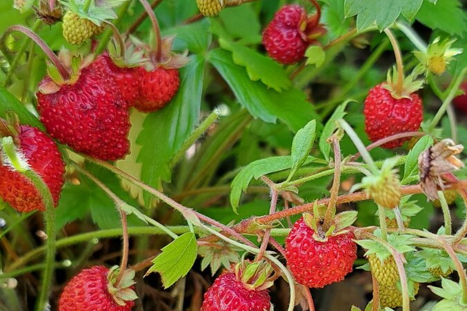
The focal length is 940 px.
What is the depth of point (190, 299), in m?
0.211
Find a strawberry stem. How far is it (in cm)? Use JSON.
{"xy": [151, 18], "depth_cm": 16.4}
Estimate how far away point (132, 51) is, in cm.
17.1
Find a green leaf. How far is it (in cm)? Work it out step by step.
Location: (172, 125)
Edges: (145, 181), (201, 56)
Size in the image = √((201 - 145)² + (181 - 56)²) = 137 px
Real size ≈ 2.6 cm
Distance = focal length × real size / size in the image = 940 × 2.6 / 137 = 17.8 cm
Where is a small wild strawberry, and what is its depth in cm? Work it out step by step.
Location: (86, 112)
Edges: (52, 72), (124, 156)
Size in the image = √((124 - 52)² + (156 - 72)²) = 111 px
Real size ≈ 1.9 cm
Distance = focal length × real size / size in the image = 940 × 1.9 / 111 = 16.1 cm
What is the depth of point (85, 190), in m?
0.191
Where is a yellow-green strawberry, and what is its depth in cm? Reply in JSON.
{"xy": [464, 303], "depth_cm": 13.9}
